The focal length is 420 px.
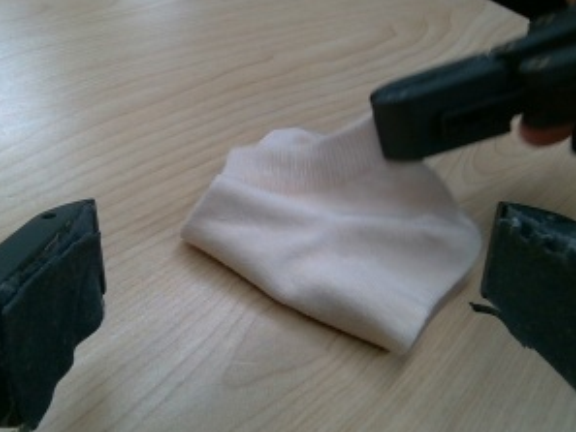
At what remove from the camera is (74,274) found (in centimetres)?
7.5

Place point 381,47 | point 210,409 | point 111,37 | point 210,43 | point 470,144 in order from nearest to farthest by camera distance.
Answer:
point 210,409, point 470,144, point 111,37, point 210,43, point 381,47

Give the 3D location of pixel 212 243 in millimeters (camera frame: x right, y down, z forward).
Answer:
(-25, 9, 137)

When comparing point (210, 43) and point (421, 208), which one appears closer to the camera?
point (421, 208)

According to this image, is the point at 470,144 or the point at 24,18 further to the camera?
the point at 24,18

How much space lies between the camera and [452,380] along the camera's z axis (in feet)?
0.448

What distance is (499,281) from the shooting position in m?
0.091

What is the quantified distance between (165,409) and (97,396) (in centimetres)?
1.7

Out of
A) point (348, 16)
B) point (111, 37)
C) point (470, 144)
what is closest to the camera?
point (470, 144)

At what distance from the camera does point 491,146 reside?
25.2 cm

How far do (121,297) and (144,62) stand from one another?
5.46 inches

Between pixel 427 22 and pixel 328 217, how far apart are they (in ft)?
0.999

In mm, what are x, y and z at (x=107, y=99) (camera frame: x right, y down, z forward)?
(-82, -53, 182)

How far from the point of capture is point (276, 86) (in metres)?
0.231

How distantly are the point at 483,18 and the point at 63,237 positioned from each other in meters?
0.476

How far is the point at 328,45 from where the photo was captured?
0.288 meters

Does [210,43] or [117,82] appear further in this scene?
[210,43]

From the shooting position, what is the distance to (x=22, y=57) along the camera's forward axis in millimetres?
185

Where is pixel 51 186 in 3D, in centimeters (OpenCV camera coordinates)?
(-8.4, -1.0, 14.1)

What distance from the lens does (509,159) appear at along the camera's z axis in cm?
24.7

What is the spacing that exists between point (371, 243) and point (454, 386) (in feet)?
0.168

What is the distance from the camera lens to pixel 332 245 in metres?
0.143

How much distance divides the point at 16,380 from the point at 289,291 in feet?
0.280
